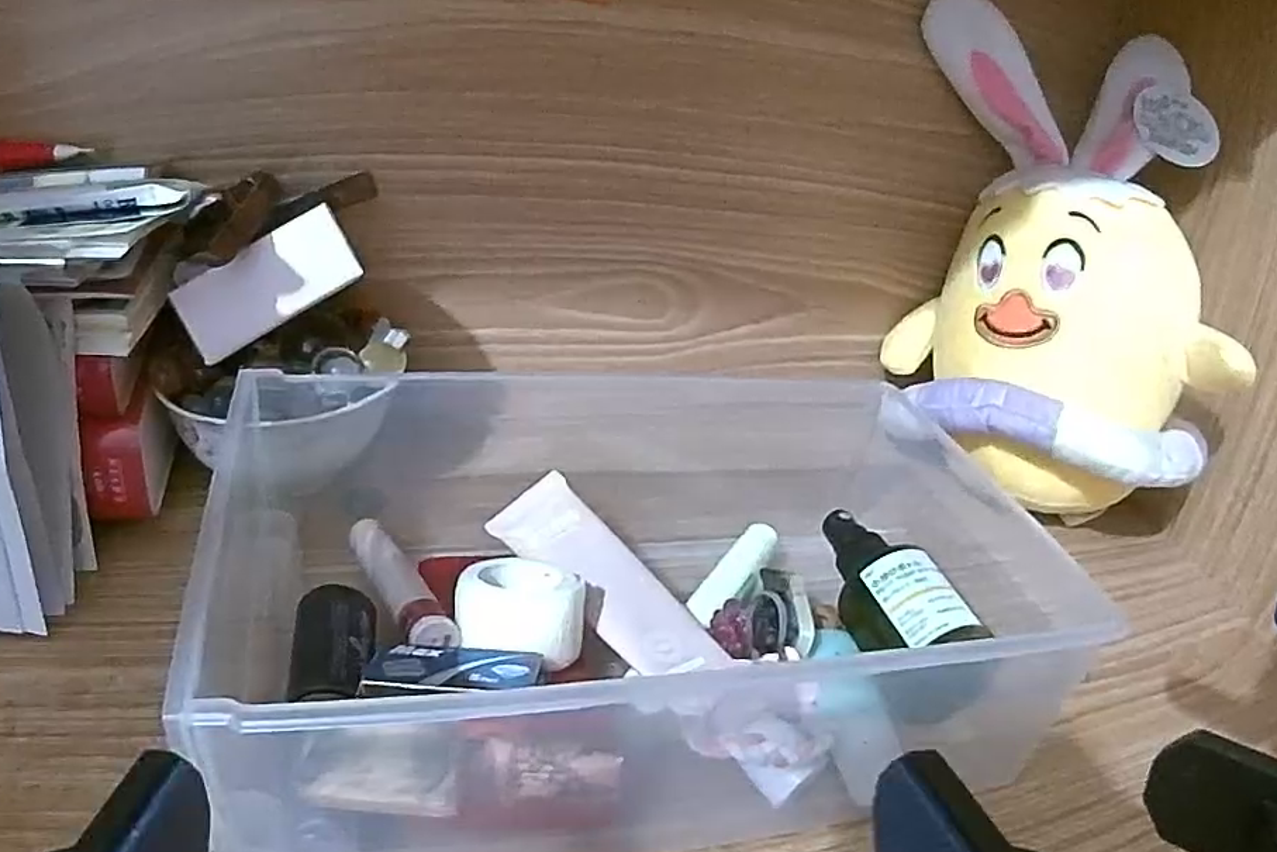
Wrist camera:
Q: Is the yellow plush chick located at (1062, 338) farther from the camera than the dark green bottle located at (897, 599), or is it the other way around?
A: I think the yellow plush chick.
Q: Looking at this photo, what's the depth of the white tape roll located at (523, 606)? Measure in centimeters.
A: Approximately 25.3 cm.
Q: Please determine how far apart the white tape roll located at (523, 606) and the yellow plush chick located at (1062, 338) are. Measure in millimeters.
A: I get 284 mm.
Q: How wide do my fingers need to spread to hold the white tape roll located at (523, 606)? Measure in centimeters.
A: About 4.0 cm, judging by the image.
